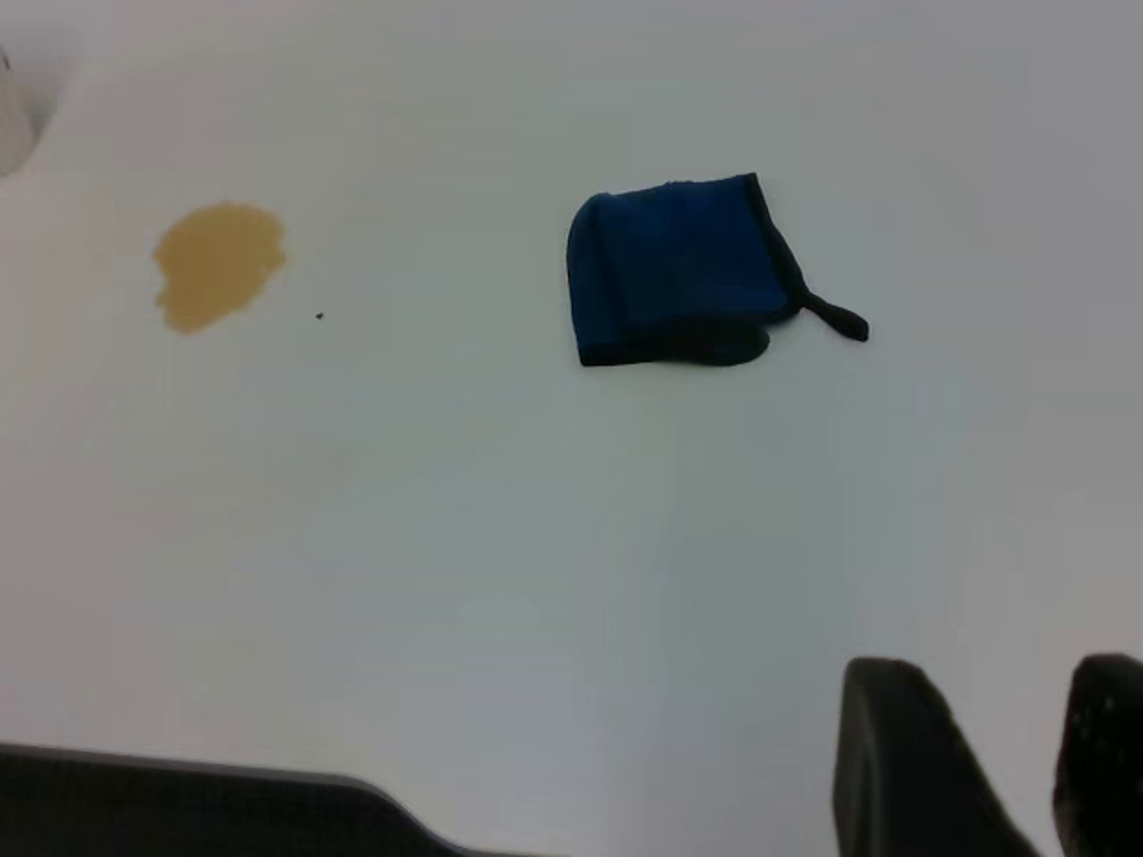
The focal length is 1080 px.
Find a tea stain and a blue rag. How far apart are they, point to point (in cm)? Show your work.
Tea stain: pixel (216, 263), depth ≈ 61.8 cm
Blue rag: pixel (675, 274), depth ≈ 59.6 cm
Difference across the image ≈ 25.8 cm
Depth difference = 61.8 - 59.6 = 2.2 cm
Total distance = √(difference across the image² + depth difference²) = √(25.8² + 2.2²) = 25.9 cm
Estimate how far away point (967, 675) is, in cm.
48.8
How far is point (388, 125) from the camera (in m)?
0.68
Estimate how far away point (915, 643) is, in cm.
49.6
